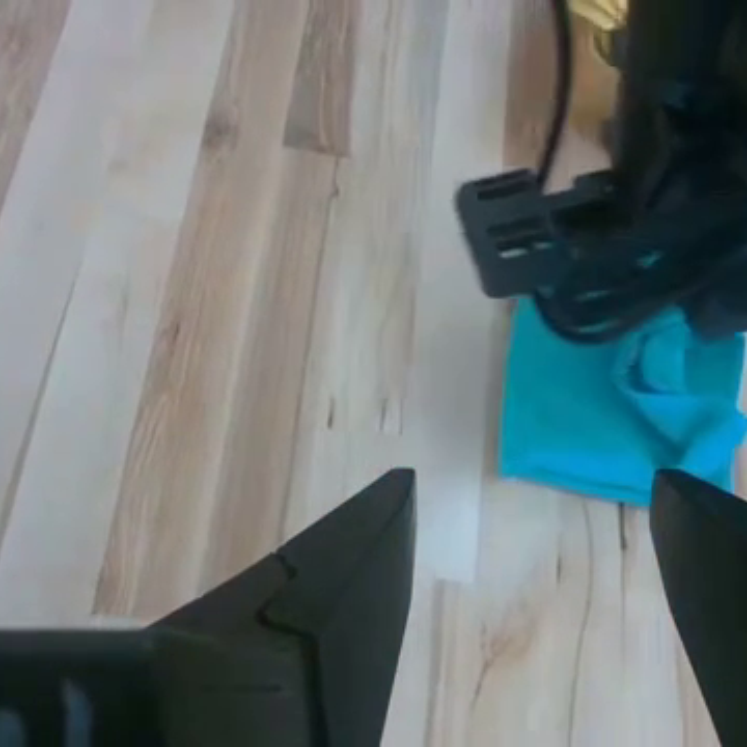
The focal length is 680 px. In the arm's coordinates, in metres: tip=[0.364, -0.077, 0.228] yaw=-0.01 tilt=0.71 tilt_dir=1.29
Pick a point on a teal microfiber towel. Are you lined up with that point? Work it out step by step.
Teal microfiber towel: at (619, 407)
Going straight down, the gripper lands at: (385, 567)
Gap right in the image ≈ 0.120 m
Gap up in the image ≈ 0.083 m
Image right, in the arm's axes = (cos(yaw), sin(yaw)) = (cos(-0.01), sin(-0.01)) = (1.000, -0.010)
Image up, in the arm's axes = (-sin(yaw), cos(yaw)) = (0.010, 1.000)
Move = gap right * image right + gap up * image up = 0.120 * (1.000, -0.010) + 0.083 * (0.010, 1.000) = (0.121, 0.082) m
Target = tip + move = (0.364, -0.077) + (0.121, 0.082) = (0.485, 0.005) m
Length of the move = sqrt(0.121^2 + 0.082^2) = 0.146 m
Lined up (within 0.02 m)? 0.146 >= 0.02, so no
